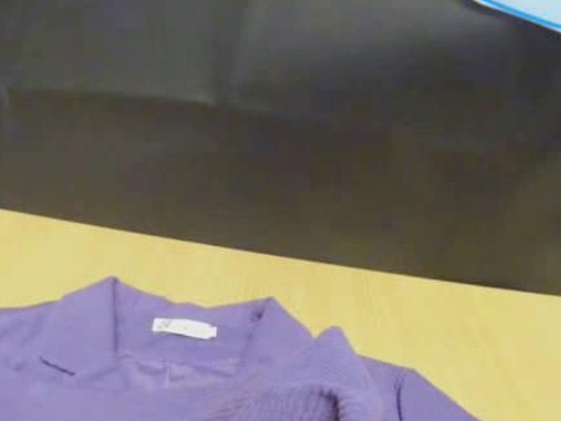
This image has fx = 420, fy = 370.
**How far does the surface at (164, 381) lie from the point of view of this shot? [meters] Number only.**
0.289

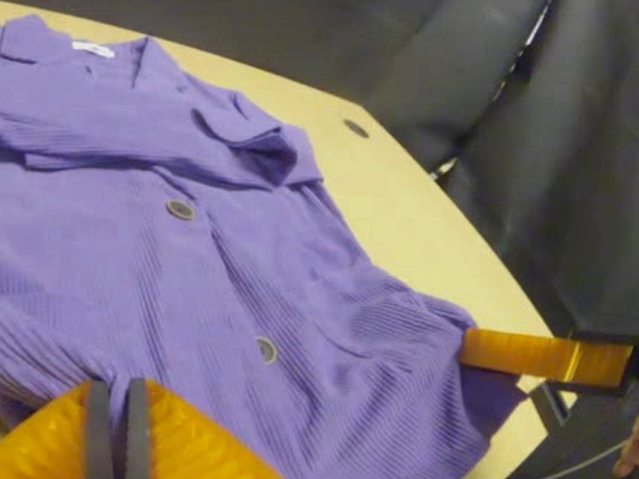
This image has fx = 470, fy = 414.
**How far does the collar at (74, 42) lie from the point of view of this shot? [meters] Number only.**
0.467

